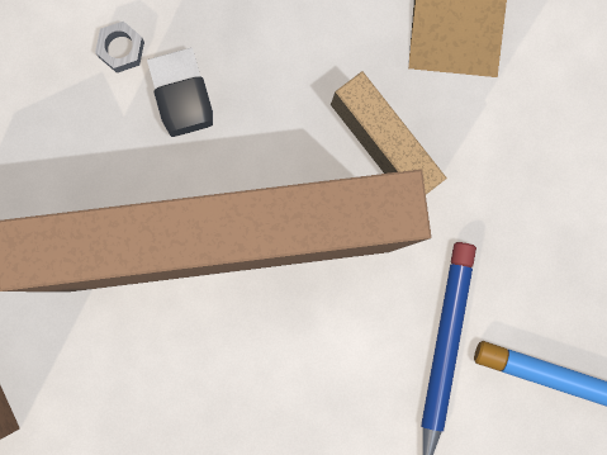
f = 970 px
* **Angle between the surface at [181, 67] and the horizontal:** 0 deg
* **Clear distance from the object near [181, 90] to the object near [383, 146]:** 5.4 cm
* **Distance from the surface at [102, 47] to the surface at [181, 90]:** 4.3 cm
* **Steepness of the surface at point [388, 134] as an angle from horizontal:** 0 deg
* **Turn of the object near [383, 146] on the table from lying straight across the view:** 52 deg
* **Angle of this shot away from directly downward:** 5 deg
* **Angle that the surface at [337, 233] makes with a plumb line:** 90 deg
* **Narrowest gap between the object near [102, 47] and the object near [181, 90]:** 0.5 cm
